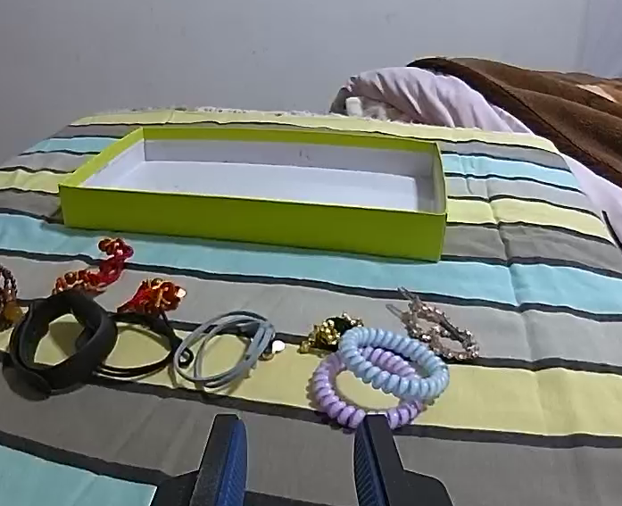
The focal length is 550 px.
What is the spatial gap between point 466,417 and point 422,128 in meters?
0.437

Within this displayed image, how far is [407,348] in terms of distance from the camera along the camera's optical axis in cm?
26.9

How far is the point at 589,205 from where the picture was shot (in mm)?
444

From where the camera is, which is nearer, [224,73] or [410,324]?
[410,324]

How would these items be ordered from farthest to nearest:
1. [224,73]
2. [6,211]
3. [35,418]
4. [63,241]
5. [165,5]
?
[224,73] > [165,5] > [6,211] > [63,241] > [35,418]

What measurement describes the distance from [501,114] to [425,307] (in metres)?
0.548

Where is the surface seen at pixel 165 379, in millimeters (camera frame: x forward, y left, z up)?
(253, 70, -60)

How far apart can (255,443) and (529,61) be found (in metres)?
1.880

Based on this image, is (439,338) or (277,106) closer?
(439,338)

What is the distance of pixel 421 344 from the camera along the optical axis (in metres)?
0.270

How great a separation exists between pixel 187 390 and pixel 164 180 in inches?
10.43

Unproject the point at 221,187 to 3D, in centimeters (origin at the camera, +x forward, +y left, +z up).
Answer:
(45.1, 7.4, 5.4)

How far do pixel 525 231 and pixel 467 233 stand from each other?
45 millimetres

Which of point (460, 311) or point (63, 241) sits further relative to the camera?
point (63, 241)

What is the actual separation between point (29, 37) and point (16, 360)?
1.321 m

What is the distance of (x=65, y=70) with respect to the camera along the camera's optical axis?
131.7 cm

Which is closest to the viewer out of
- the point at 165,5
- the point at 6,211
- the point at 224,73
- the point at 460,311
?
the point at 460,311

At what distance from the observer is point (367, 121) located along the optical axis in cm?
61.8

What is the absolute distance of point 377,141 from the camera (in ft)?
1.564

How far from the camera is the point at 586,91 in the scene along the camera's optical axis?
0.806m

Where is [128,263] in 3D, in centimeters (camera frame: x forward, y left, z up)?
(34.6, 11.9, -0.6)

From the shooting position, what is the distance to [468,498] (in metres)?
0.195

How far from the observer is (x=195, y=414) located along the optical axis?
23.2cm
